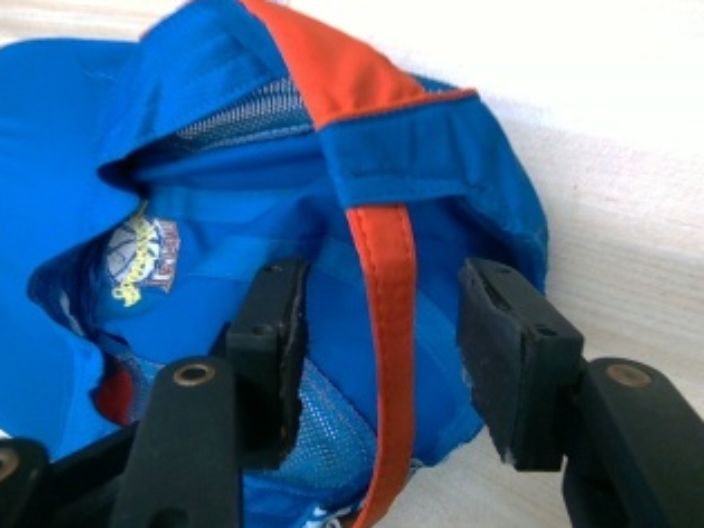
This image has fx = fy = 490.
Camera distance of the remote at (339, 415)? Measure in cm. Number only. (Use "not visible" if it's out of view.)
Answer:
not visible
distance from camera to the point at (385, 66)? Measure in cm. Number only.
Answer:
10.0
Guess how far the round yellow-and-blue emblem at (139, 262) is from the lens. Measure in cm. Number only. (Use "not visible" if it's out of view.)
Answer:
20.9
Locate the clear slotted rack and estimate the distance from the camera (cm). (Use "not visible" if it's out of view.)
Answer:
not visible
